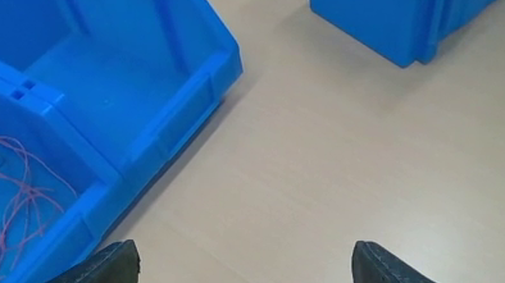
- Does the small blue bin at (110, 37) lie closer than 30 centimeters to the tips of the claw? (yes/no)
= no
